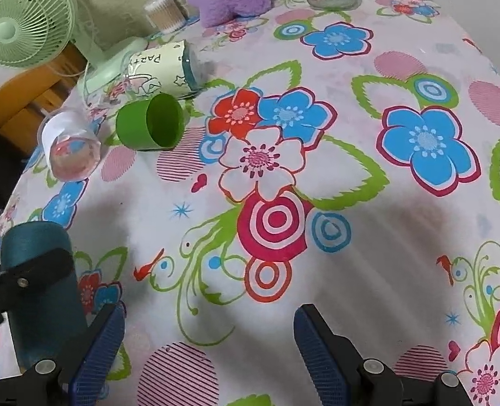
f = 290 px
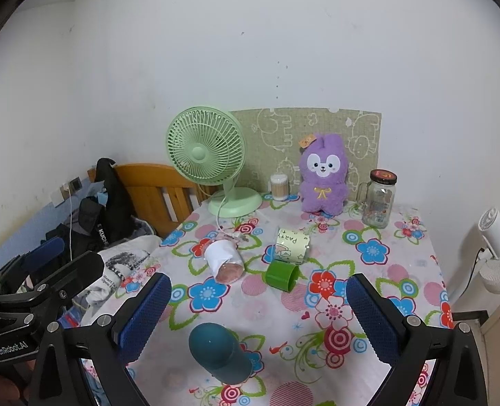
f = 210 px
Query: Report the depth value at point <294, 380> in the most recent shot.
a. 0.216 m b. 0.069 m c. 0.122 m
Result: a.
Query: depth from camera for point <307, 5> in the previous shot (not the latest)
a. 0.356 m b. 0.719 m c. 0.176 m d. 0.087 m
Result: a.
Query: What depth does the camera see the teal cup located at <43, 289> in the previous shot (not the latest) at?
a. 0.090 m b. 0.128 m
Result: b.
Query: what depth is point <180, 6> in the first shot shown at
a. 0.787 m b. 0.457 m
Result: b.
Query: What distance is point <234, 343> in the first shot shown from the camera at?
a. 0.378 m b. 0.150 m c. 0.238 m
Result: b.
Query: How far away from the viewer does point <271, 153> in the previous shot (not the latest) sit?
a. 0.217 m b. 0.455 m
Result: a.
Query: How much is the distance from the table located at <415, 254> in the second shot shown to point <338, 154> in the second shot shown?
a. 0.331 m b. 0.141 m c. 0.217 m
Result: a.
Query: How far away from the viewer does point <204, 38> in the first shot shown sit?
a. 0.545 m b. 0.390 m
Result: b.
